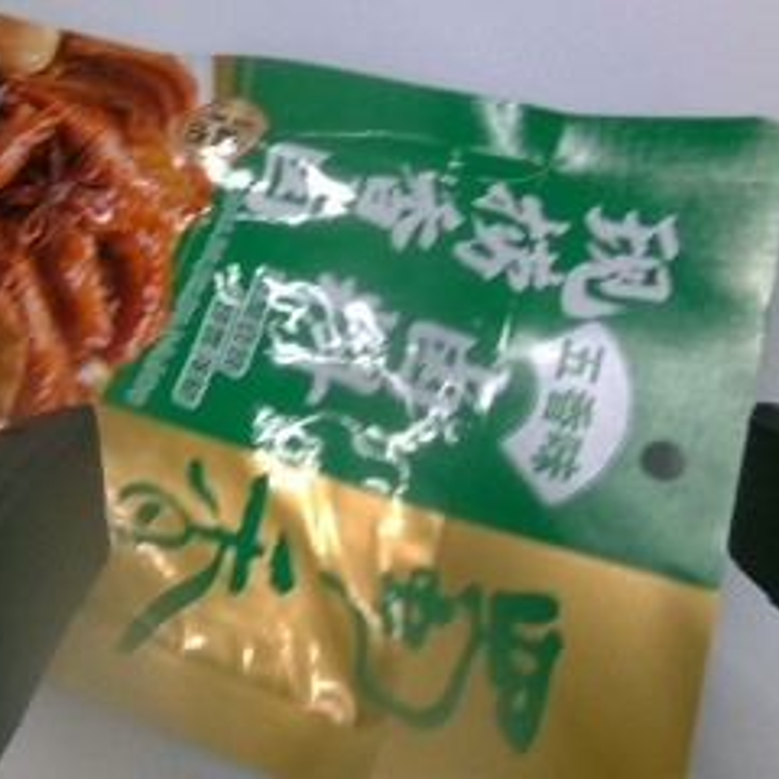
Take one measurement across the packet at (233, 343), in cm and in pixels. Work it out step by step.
Physical size ≈ 16.4 cm
Edge pixels: (180, 731), (272, 59)
Apparent size = √((272 - 180)² + (731 - 59)²) = 678 px
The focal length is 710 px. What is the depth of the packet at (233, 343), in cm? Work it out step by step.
Depth = focal length × physical size / apparent size = 710 × 16.4 / 678 = 17.2 cm
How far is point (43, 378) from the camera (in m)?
0.163
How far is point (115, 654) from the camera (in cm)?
14.8
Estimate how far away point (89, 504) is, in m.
0.089
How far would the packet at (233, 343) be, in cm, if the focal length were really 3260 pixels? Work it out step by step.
Depth = focal length × physical size / apparent size = 3260 × 16.4 / 678 = 78.9 cm
